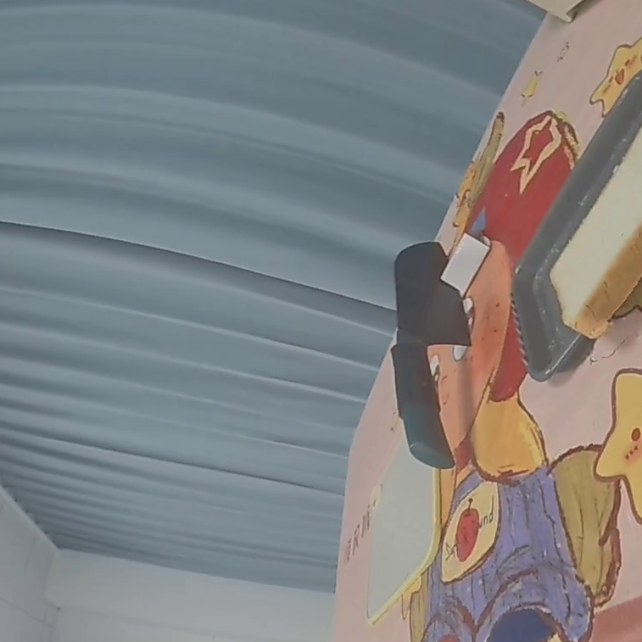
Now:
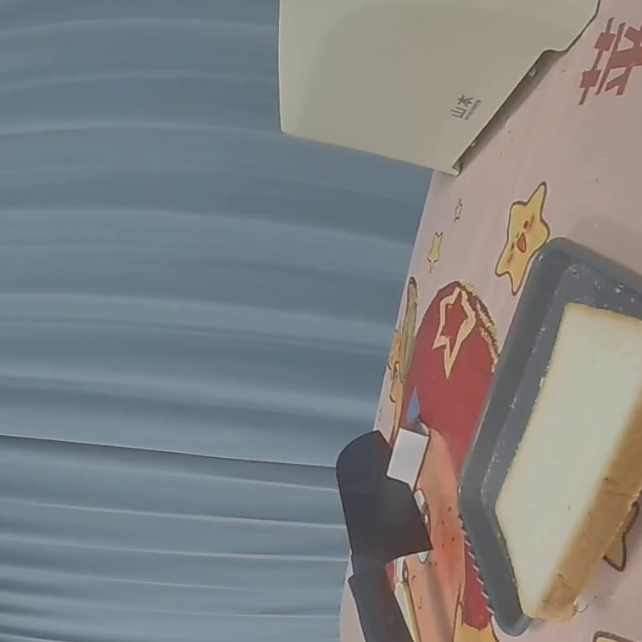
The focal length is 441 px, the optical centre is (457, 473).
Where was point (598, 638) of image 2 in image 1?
[619, 375]
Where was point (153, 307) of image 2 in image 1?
[226, 113]
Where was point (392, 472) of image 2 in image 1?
[446, 278]
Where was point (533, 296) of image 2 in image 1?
[620, 114]
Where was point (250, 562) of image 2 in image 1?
[272, 387]
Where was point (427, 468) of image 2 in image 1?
[482, 275]
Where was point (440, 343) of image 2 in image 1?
[520, 164]
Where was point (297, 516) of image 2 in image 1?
[328, 348]
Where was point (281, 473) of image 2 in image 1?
[321, 302]
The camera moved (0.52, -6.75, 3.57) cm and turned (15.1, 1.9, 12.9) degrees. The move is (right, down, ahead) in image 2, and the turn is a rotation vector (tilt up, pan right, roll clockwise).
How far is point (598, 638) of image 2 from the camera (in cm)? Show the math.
Same point in image 1: (619, 375)
Lens distortion: too large to triangulate
Depth ≈ 15.1 cm
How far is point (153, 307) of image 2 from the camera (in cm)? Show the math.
Same point in image 1: (226, 113)
Lens distortion: too large to triangulate
Depth ≈ 79.5 cm
